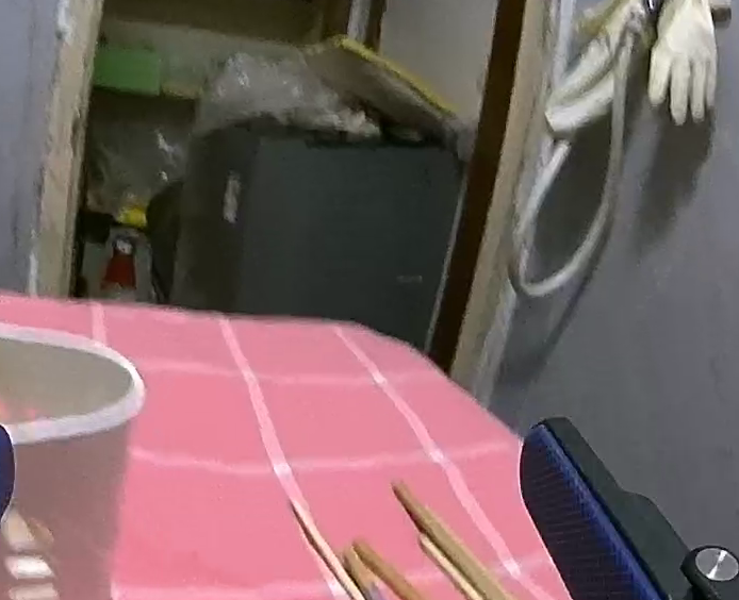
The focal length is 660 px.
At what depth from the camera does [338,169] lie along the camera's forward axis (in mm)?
1312

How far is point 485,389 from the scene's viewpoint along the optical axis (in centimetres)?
115.8

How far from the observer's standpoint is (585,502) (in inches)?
3.62

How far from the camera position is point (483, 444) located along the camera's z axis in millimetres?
450

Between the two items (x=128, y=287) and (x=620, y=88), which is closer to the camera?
(x=620, y=88)

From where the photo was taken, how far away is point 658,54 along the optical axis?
0.786 m

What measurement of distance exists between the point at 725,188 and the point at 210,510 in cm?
80.4

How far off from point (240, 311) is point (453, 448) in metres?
0.931

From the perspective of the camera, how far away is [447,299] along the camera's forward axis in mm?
1210

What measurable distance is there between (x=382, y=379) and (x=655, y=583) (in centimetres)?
44.4

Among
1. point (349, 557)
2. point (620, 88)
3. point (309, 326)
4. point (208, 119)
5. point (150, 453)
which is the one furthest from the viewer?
point (208, 119)

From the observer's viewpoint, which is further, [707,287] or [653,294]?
[653,294]

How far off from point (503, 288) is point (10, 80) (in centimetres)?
82.8

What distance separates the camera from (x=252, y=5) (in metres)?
2.004

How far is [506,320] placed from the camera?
112.1 cm

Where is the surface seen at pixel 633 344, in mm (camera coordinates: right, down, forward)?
(415, 74, 967)

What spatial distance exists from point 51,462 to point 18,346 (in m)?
0.057

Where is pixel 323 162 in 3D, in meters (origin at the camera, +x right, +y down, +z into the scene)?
(-0.090, -0.276, 1.291)

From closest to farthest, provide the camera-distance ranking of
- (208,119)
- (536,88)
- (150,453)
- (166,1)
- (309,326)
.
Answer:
(150,453), (309,326), (536,88), (208,119), (166,1)

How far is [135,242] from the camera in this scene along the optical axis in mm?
1812

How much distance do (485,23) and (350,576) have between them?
1372 millimetres

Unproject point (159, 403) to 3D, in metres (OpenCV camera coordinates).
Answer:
(-0.132, 0.068, 0.400)

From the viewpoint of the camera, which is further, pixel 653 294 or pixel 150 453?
pixel 653 294
